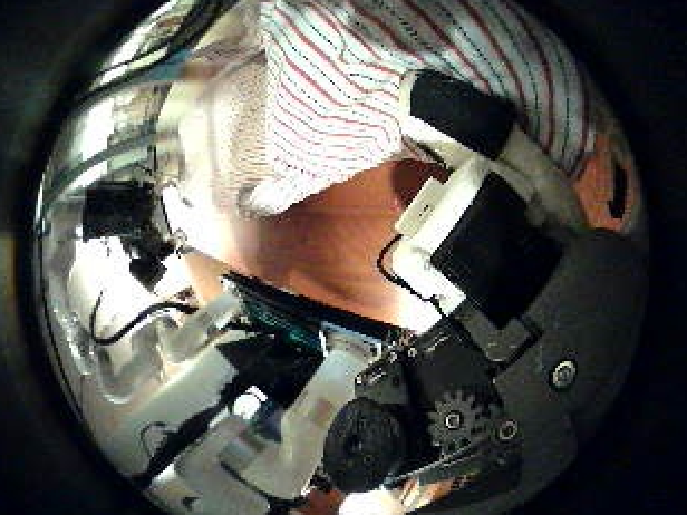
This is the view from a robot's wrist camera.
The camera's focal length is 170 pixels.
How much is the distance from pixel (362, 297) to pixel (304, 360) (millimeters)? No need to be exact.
about 304 millimetres
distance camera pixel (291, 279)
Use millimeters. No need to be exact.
about 229 millimetres
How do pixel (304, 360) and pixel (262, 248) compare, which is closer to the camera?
pixel (262, 248)
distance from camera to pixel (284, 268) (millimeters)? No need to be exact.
about 226 millimetres
